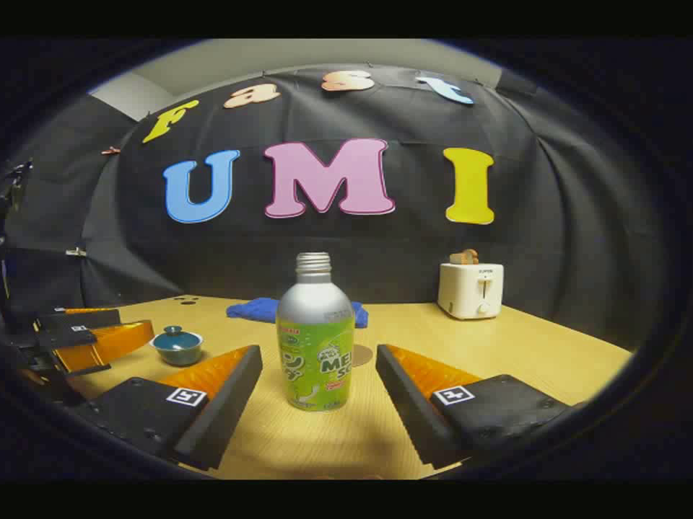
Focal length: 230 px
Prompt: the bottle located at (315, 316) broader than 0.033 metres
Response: Yes

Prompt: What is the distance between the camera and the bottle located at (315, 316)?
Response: 6.6 inches

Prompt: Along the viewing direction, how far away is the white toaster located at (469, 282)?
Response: 17.2 inches

